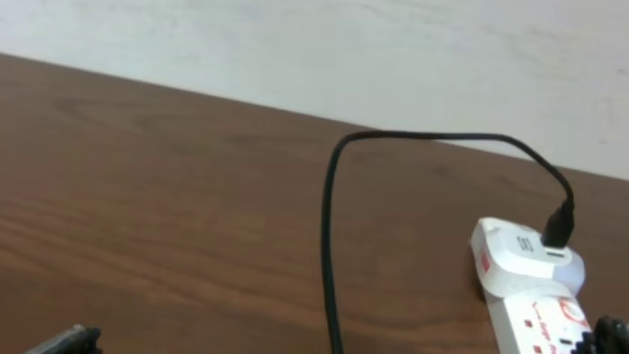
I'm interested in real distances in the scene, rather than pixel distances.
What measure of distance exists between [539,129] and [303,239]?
0.37 metres

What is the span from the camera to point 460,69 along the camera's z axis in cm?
57.8

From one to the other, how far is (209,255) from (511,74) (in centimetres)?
41.5

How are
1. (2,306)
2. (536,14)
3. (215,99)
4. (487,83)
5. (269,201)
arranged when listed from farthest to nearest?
(215,99), (487,83), (536,14), (269,201), (2,306)

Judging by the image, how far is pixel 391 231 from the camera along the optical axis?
424 millimetres

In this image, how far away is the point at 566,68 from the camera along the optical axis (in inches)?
22.10

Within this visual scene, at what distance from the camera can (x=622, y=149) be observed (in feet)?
1.96

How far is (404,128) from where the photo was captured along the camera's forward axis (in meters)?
0.62

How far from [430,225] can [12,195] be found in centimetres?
35.3

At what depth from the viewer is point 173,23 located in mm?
597

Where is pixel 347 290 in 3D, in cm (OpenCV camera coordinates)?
(2.4, 8.3, 35.3)

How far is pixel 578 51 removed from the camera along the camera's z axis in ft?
1.81

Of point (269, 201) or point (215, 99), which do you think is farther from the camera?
point (215, 99)

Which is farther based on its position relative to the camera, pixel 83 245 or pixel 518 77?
pixel 518 77

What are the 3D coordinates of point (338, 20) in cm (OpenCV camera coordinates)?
(2.8, -18.1, 57.0)

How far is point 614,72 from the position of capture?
1.824 feet

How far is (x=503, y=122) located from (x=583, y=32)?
13.1cm
